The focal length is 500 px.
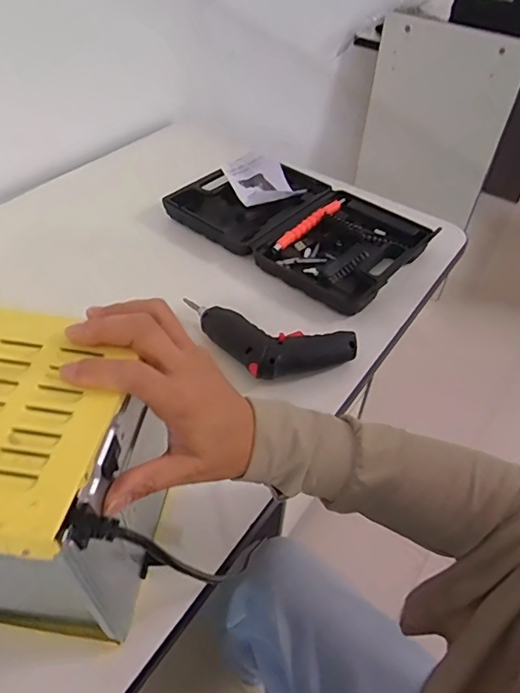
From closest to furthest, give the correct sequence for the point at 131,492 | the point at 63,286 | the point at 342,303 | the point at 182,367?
the point at 131,492 < the point at 182,367 < the point at 342,303 < the point at 63,286

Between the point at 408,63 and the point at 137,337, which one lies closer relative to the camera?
the point at 137,337

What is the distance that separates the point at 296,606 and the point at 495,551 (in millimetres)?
316

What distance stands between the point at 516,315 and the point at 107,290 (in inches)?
72.61

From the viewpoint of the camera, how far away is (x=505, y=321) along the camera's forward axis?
2059mm

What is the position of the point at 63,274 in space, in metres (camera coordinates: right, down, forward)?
(-0.271, -0.100, 0.696)

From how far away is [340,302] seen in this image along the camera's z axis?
24.19 inches

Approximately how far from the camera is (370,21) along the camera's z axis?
1.504 meters

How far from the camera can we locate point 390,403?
2.388 metres

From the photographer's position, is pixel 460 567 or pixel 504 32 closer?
pixel 460 567

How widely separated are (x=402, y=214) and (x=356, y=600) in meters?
0.531

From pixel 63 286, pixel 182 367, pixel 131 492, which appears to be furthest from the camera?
pixel 63 286

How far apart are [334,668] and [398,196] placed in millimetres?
1764

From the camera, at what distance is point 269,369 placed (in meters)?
0.520

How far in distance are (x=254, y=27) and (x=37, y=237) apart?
4.563 ft

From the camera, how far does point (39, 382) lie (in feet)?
0.974

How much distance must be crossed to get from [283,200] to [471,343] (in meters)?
1.696

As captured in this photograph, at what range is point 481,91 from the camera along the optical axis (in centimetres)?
145.2

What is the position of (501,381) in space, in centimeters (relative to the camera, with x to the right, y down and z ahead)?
(107.5, 15.6, 222.7)

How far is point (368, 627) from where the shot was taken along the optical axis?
1.855ft

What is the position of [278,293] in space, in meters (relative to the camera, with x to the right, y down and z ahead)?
(0.025, -0.069, 0.655)

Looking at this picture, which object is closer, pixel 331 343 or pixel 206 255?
pixel 331 343

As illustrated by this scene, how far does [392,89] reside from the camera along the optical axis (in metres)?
1.646
